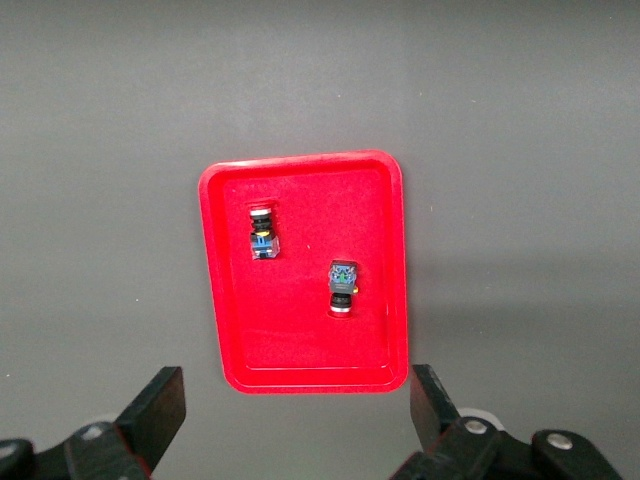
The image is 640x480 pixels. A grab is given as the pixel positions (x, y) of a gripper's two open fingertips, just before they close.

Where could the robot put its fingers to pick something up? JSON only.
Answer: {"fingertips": [[324, 292], [365, 290]]}

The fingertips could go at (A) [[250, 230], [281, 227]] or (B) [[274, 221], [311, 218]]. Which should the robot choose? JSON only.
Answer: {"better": "A", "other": "finger_hits_object"}

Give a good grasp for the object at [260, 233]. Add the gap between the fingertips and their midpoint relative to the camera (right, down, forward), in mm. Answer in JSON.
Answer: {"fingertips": [[248, 232], [283, 228]], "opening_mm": 50, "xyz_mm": [-78, -18, 528]}

